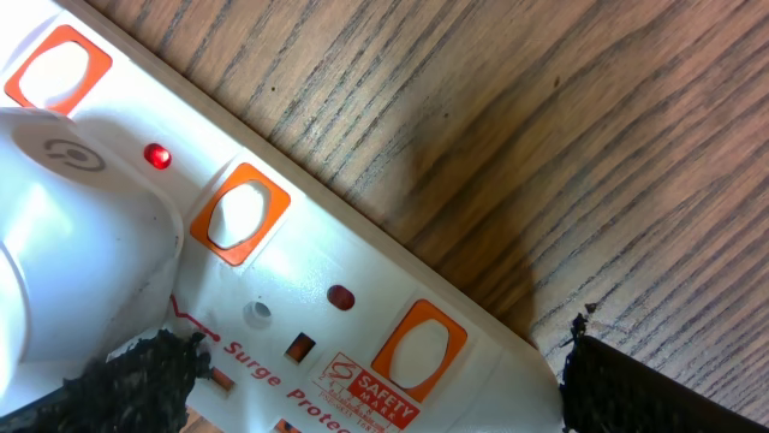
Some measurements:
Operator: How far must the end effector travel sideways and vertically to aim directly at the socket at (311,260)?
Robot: Left 1.7 cm / up 2.2 cm.
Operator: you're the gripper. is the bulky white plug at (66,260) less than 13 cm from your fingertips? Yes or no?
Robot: Yes.
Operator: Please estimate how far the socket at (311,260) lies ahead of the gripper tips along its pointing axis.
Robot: 1.0 cm.
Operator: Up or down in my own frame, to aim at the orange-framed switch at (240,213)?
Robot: Up.
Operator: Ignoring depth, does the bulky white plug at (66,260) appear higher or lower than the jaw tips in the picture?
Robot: Higher.
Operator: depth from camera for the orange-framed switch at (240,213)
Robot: 9.4 cm.
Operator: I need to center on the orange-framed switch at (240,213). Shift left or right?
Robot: Left.
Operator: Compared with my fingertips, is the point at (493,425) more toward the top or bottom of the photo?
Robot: Bottom.
